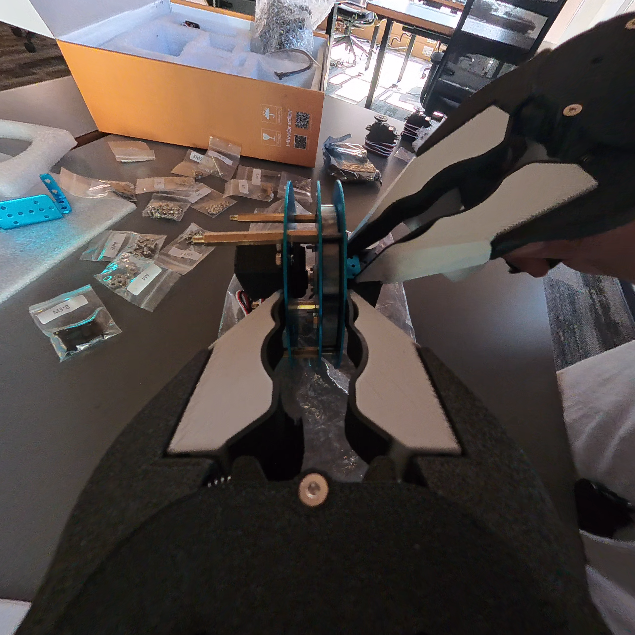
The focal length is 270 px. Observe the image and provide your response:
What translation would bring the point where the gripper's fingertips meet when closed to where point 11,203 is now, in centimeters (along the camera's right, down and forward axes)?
(-25.4, -8.0, 6.8)

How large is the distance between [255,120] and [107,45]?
0.212 m

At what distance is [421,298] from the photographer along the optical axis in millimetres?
274

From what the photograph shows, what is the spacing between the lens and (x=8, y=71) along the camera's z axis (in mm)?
1930

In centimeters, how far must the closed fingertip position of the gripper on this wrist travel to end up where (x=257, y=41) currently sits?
54.8

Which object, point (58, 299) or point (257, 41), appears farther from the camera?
point (257, 41)

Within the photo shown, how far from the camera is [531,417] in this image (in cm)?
21.9

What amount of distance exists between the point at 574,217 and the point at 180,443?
0.152 m

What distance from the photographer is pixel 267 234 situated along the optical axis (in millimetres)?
132

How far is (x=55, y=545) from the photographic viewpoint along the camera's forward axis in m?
0.135

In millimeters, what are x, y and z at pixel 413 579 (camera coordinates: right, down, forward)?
(15, 40, 41)

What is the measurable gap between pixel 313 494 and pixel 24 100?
604 millimetres

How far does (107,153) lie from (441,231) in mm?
405

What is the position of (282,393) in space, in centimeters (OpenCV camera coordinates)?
(-2.6, 5.6, 19.6)

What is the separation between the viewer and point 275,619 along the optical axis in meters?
0.038

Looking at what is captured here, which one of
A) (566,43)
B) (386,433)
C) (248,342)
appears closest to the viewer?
(386,433)

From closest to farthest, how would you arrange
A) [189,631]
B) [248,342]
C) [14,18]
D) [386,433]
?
[189,631], [386,433], [248,342], [14,18]

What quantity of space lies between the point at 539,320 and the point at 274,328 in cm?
31.0

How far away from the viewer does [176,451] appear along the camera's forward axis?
0.062 m

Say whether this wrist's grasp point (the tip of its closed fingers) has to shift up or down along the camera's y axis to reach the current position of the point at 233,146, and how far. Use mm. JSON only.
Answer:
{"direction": "up", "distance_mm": 208}

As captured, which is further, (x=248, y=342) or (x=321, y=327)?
(x=321, y=327)

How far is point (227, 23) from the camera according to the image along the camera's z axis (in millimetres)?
478

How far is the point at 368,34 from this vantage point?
139.31 inches

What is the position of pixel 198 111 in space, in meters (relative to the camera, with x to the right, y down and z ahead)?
(-0.146, -0.251, 0.326)

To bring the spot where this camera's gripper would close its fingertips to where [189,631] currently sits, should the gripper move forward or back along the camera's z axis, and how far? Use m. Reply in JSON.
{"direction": "back", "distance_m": 0.116}

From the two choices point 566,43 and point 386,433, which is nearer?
point 386,433

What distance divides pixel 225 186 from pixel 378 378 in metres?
0.328
